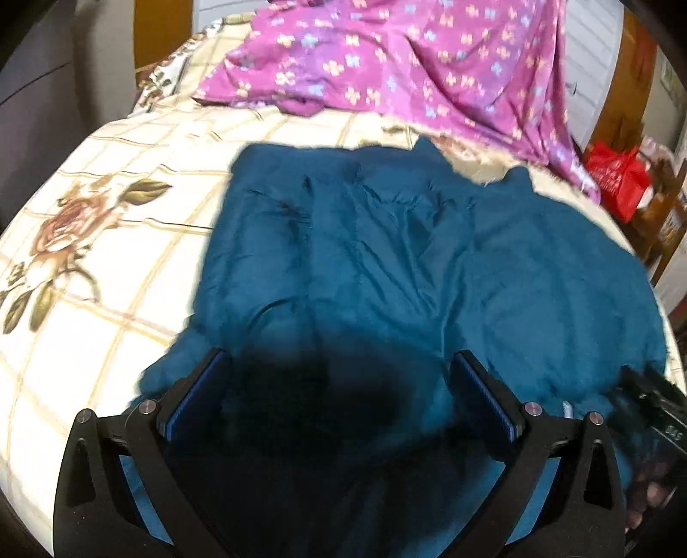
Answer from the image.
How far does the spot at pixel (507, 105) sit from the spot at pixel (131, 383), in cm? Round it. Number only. 107
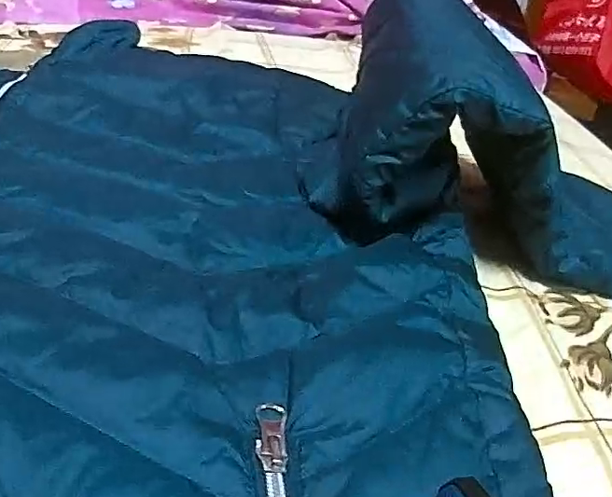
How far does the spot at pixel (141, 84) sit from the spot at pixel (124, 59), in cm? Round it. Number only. 6
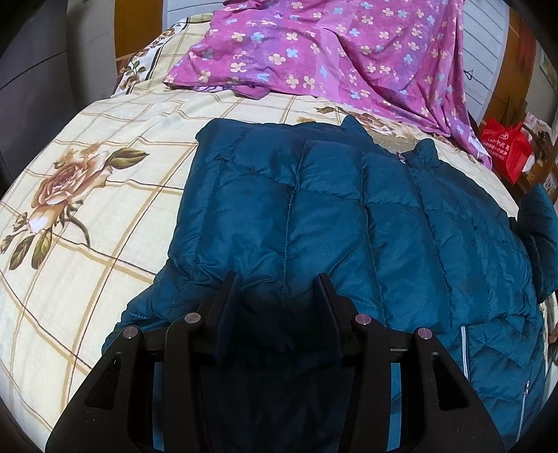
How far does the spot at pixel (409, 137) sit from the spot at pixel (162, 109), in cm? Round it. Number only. 56
